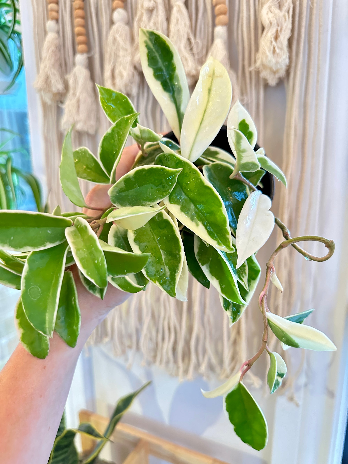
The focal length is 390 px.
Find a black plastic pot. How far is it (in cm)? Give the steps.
Pixel: (226, 147)
Edges: (169, 132), (273, 184)
Apparent span = √((273 − 169)² + (184 − 132)²) = 116 px
Actual span ≈ 10.6 cm
Depth = focal length × actual span ÷ apparent span = 390 × 10.6 ÷ 116 = 35.6 cm
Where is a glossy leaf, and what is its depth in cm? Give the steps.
Pixel: (164, 76)
Edges: (149, 30), (179, 139)
Apparent span = √((179 − 149)² + (139 − 30)²) = 113 px
Actual span ≈ 8.9 cm
Depth = focal length × actual span ÷ apparent span = 390 × 8.9 ÷ 113 = 30.7 cm
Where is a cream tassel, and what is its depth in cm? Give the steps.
Pixel: (120, 56)
Edges: (118, 8), (122, 92)
Apparent span = √((122 − 118)² + (92 − 8)²) = 84 px
Actual span ≈ 11.8 cm
Depth = focal length × actual span ÷ apparent span = 390 × 11.8 ÷ 84 = 54.8 cm
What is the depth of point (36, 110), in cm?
65.1
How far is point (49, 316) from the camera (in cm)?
24.8
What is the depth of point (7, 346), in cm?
75.6
